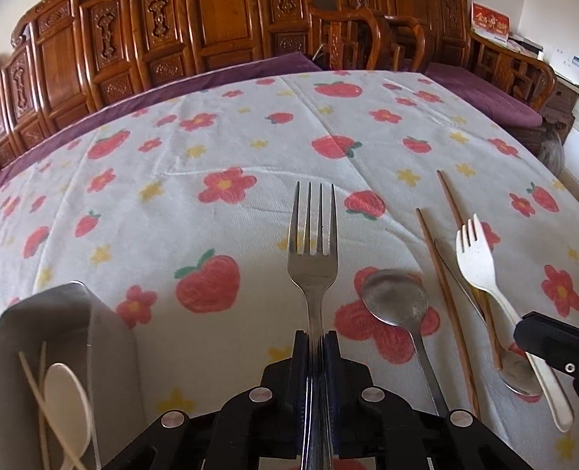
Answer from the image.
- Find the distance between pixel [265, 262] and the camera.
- 203 mm
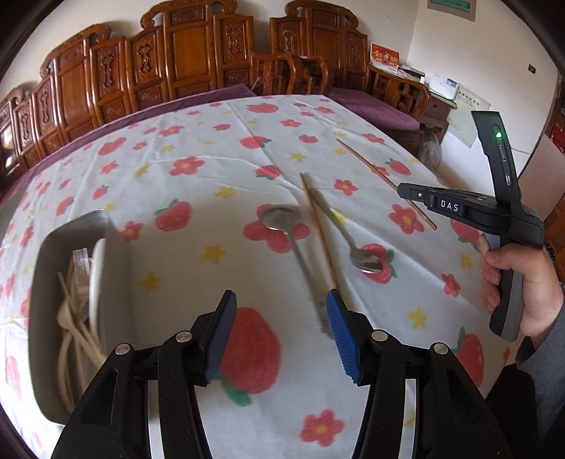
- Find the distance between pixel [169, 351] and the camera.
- 64 mm
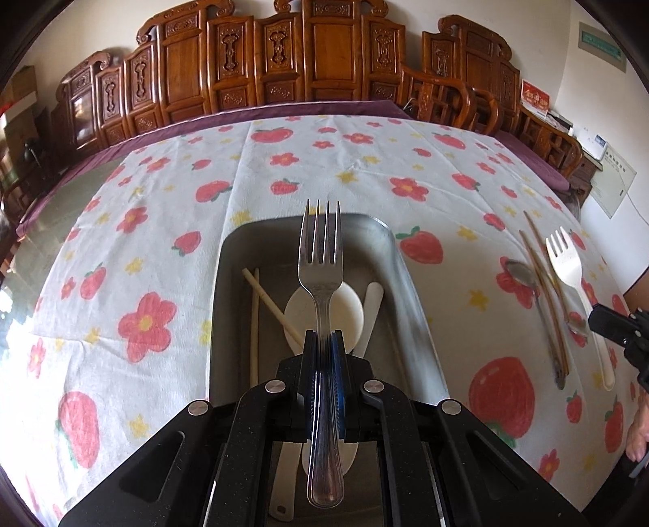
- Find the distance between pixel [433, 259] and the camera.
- 233 mm
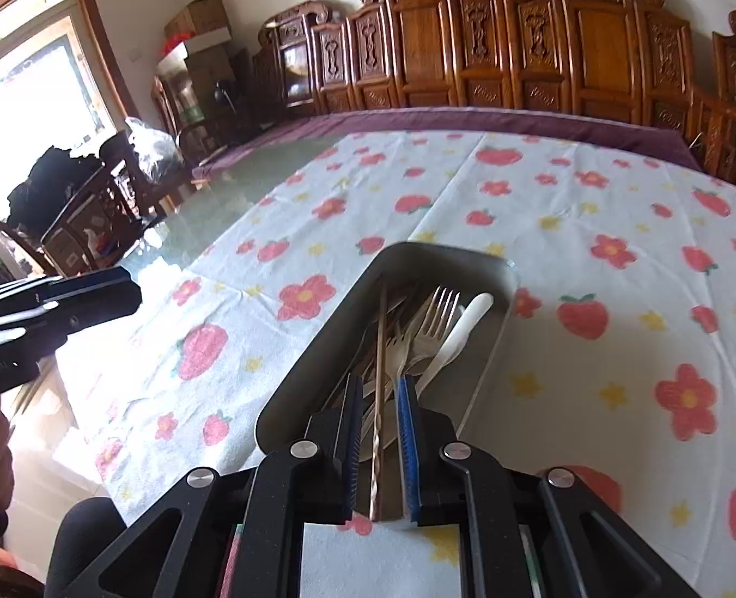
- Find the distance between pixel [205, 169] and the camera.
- 1344 mm
